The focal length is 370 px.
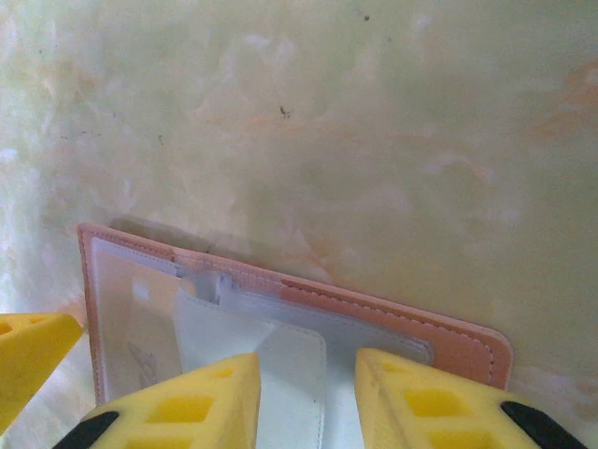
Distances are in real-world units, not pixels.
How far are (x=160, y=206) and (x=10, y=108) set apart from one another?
12.4 cm

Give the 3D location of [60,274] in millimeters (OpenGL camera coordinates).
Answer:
(-124, -25, -184)

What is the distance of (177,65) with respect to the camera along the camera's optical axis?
118 mm

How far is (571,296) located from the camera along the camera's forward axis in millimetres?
71

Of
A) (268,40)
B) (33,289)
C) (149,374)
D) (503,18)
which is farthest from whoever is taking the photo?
(33,289)

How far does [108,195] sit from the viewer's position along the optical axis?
5.92 inches

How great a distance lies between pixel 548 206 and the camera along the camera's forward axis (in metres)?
0.07

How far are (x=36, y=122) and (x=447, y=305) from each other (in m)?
0.20

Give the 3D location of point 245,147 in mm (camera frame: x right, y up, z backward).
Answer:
(-17, 23, -108)

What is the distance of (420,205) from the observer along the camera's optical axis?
3.29 inches

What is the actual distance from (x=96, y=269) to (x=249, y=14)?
0.12 metres

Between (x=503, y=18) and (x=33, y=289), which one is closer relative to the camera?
(x=503, y=18)

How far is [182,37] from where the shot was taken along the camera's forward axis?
11.5 centimetres

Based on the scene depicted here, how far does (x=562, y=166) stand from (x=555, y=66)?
18 millimetres

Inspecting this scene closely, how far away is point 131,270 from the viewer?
13.8 cm

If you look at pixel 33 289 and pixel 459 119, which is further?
pixel 33 289

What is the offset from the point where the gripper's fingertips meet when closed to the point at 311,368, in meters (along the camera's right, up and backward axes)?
(0.001, -0.004, -0.010)

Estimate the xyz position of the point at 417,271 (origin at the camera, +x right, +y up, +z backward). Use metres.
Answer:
(0.027, -0.011, -0.086)

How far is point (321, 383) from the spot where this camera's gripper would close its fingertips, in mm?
13

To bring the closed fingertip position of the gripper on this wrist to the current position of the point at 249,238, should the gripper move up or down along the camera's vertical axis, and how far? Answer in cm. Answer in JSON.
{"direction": "up", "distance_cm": 3.2}

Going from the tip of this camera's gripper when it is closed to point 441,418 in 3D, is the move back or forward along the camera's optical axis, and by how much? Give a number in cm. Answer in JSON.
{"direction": "back", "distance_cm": 3.4}

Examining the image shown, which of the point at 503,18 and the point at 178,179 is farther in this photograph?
the point at 178,179

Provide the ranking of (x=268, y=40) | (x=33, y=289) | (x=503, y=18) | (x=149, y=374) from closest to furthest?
1. (x=503, y=18)
2. (x=268, y=40)
3. (x=149, y=374)
4. (x=33, y=289)

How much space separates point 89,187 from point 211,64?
0.284 feet

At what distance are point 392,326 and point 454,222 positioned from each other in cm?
3.0

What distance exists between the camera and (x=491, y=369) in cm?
8.0

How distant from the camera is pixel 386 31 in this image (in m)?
0.08
